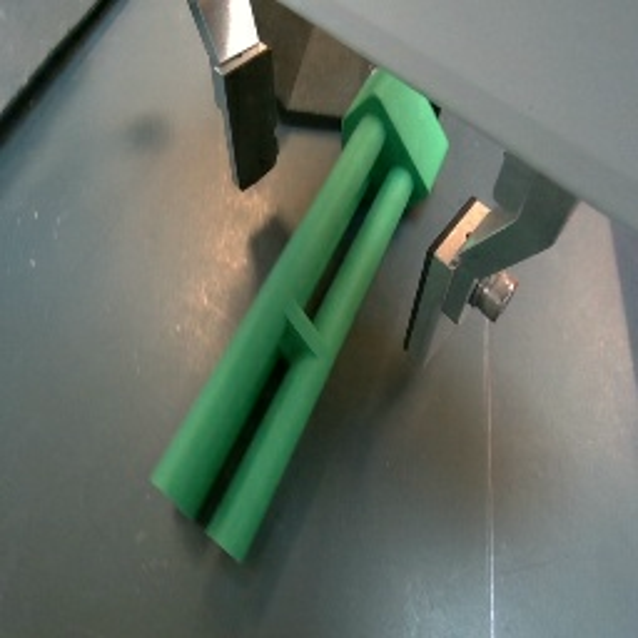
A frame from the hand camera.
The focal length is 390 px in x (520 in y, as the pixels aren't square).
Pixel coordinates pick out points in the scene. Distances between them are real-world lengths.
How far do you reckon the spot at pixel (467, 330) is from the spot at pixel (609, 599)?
7.3 cm.
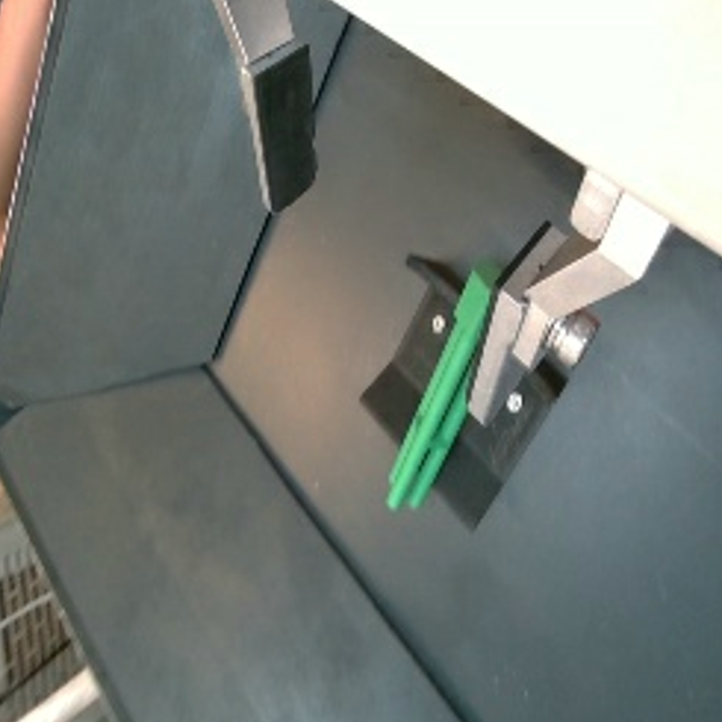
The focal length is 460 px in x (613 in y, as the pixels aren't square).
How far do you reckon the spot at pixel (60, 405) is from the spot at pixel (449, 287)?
43.6 cm.
